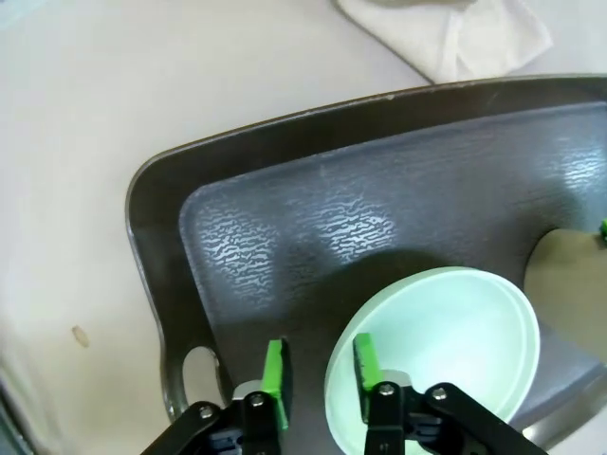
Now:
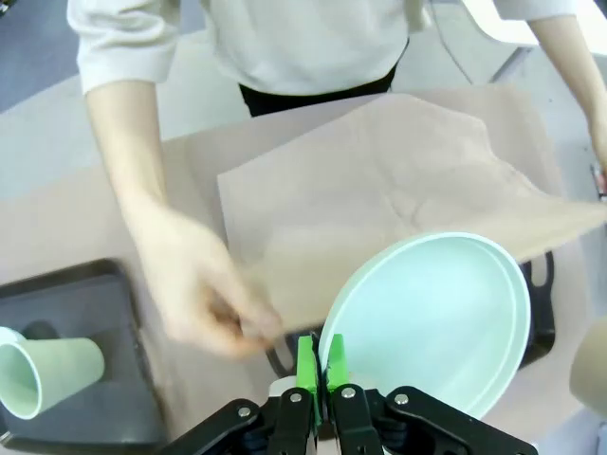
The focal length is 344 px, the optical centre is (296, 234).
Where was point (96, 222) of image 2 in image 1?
out of view
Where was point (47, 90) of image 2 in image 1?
out of view
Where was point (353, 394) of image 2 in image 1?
on the gripper
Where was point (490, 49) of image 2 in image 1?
out of view
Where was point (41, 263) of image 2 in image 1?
out of view
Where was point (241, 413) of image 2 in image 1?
on the gripper
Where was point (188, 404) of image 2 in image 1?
out of view
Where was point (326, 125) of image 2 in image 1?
out of view
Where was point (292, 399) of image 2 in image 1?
on the gripper
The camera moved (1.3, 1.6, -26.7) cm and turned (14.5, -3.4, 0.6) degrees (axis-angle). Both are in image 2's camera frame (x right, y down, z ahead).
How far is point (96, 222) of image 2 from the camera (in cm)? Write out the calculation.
Match in image 1: out of view, so can't triangulate
Depth ≈ 42.0 cm
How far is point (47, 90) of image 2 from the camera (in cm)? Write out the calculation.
Match in image 1: out of view, so can't triangulate
Depth ≈ 129.7 cm
